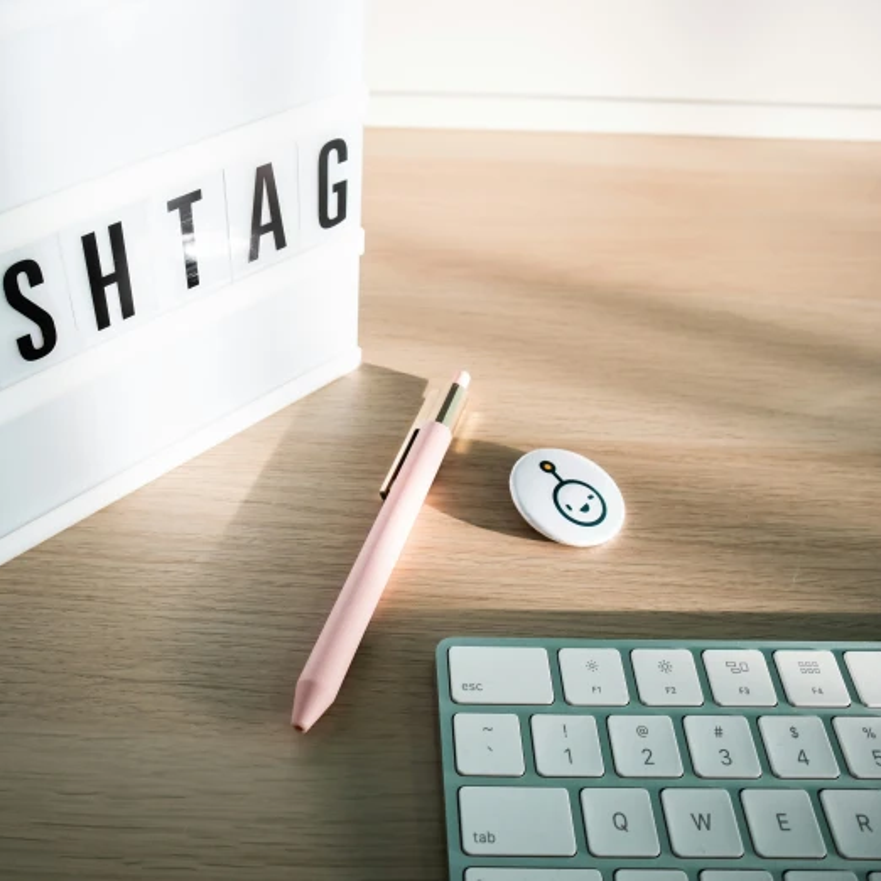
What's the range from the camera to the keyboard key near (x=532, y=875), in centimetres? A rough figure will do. The camera is 27cm from the keyboard key near (x=532, y=875).
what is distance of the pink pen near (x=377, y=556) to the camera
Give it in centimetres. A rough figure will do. 32cm or so.
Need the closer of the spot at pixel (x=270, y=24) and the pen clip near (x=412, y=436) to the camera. the spot at pixel (x=270, y=24)
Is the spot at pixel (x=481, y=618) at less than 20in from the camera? Yes.
